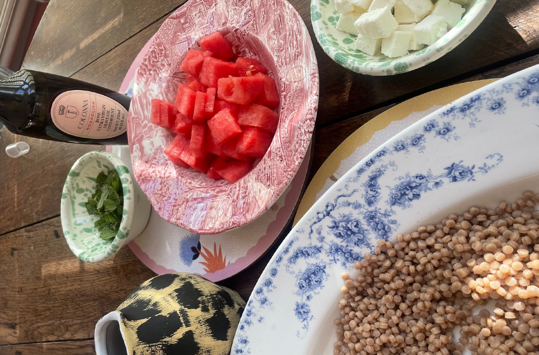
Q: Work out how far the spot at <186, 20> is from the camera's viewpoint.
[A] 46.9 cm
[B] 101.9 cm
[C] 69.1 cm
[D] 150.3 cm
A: [A]
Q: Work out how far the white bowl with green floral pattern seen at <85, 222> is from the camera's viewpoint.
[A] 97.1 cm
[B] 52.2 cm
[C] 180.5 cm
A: [B]
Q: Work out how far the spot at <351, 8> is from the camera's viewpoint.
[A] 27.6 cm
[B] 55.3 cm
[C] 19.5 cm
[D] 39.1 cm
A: [D]
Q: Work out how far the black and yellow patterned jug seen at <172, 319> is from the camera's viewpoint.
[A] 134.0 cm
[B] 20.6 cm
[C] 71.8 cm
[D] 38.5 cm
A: [D]
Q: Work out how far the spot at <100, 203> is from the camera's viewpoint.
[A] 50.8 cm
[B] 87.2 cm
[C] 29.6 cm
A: [A]
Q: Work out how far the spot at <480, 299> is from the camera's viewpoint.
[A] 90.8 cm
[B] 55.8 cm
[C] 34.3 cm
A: [C]
